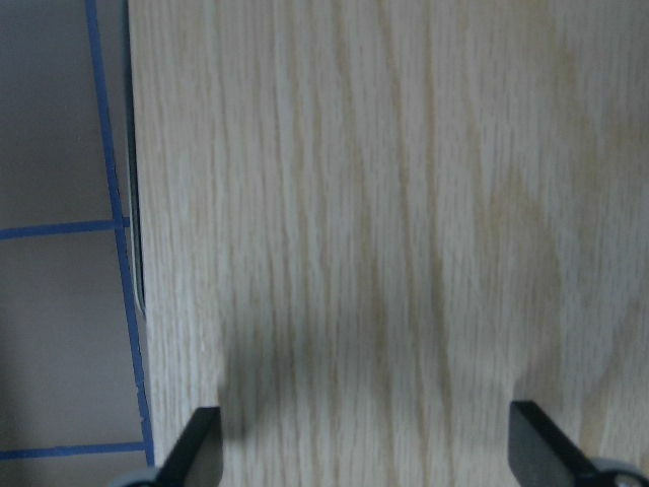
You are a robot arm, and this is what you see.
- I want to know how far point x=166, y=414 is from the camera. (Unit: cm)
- Roughly 15.9 centimeters
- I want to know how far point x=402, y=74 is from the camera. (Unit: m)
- Roughly 0.145 meters
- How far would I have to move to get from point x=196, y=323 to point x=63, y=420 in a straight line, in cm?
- Roughly 43.9 centimeters
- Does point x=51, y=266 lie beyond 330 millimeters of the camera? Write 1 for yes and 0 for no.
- 1
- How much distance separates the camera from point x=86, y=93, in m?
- Roughly 0.460 meters
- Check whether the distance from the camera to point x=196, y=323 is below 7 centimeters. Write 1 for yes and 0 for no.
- 0
